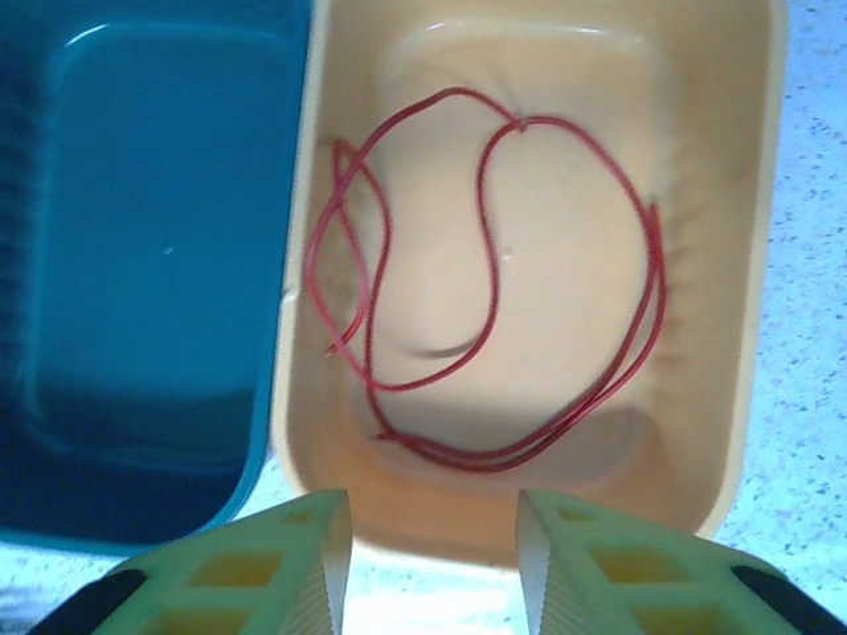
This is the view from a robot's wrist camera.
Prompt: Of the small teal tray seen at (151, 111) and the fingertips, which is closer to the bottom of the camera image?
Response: The fingertips.

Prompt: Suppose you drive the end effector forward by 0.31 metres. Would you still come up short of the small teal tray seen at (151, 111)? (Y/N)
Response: N.

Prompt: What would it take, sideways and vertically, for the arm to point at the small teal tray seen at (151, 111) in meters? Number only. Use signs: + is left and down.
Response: 0.138, -0.054

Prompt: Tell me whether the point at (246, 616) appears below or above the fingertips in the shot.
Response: Below.

